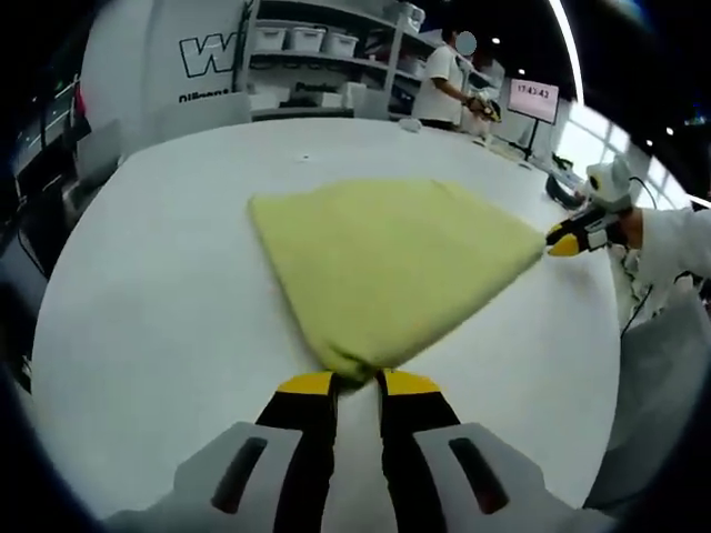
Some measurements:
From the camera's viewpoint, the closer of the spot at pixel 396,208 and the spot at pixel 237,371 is the spot at pixel 237,371.
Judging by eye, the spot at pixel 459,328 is 6.3 in from the camera.
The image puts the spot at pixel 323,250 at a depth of 7.5 in.
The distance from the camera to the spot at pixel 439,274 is 7.4 in.
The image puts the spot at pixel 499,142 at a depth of 62.8 in.
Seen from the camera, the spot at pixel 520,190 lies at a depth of 20.7 in.
